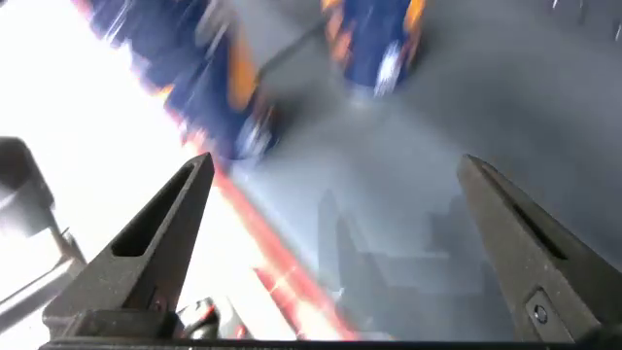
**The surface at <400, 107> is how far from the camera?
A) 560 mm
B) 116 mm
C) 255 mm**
C

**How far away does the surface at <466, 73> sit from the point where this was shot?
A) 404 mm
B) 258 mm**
B

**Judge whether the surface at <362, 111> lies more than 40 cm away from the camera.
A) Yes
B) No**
B

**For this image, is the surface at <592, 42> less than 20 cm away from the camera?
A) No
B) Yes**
A

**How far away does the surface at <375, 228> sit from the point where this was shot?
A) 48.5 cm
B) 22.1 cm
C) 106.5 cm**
B

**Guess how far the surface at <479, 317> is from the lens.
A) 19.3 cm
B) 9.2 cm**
A

